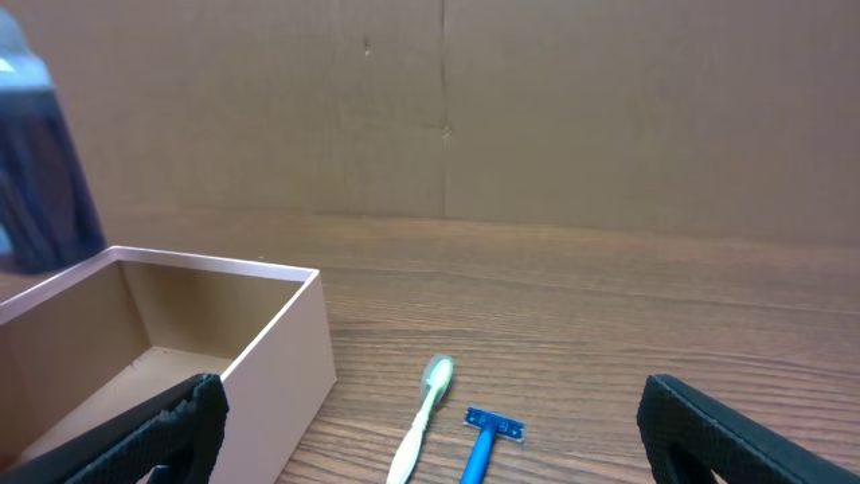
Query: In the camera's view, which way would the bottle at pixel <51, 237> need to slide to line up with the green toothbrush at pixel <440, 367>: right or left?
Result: right
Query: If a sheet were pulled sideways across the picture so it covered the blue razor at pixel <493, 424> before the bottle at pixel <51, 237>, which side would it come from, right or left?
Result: right
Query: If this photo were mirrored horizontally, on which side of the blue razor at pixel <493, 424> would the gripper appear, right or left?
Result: right
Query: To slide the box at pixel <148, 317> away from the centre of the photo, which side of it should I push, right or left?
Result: right
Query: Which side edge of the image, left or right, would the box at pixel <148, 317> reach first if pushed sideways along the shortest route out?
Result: left
